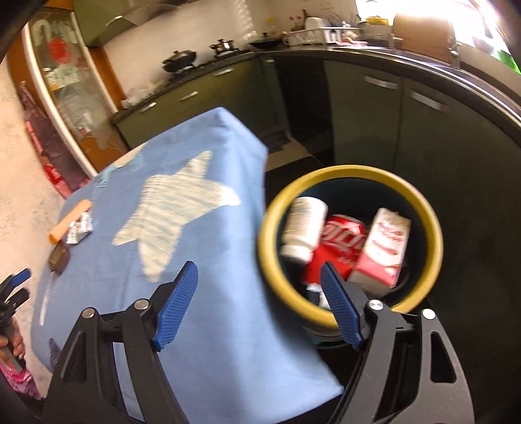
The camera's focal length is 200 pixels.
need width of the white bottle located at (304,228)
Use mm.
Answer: 51 millimeters
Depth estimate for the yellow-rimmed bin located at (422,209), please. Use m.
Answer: 0.197 meters
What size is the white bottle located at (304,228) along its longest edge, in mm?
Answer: 91 millimeters
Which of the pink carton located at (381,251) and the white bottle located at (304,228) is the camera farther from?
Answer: the white bottle
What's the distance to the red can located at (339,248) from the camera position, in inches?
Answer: 9.8 inches
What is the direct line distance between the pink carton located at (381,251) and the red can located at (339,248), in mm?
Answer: 59 millimeters
